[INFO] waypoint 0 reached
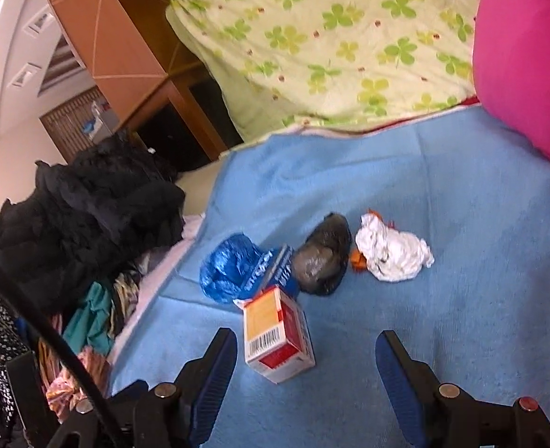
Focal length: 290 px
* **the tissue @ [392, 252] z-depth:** 24.3 centimetres.
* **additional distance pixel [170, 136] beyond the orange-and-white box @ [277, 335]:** 84.6 centimetres.
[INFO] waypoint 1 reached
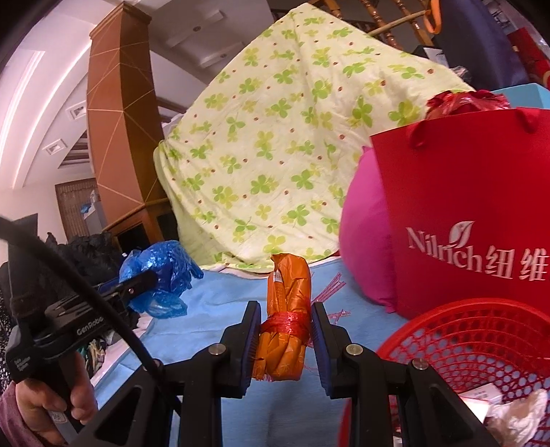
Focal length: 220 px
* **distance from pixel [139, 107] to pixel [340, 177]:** 124.0 centimetres.
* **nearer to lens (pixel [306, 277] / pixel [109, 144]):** Pixel [306, 277].
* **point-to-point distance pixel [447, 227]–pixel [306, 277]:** 19.7 centimetres.
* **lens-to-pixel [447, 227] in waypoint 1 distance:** 19.7 centimetres.
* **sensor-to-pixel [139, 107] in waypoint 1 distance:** 104.0 centimetres.
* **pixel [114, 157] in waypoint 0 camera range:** 95.7 centimetres.
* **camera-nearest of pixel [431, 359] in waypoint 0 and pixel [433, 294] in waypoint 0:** Pixel [431, 359] in waypoint 0.
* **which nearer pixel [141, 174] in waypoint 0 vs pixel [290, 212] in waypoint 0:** Pixel [290, 212] in waypoint 0.
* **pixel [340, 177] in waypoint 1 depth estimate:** 83.7 centimetres.
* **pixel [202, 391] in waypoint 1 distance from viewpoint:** 5.1 centimetres.
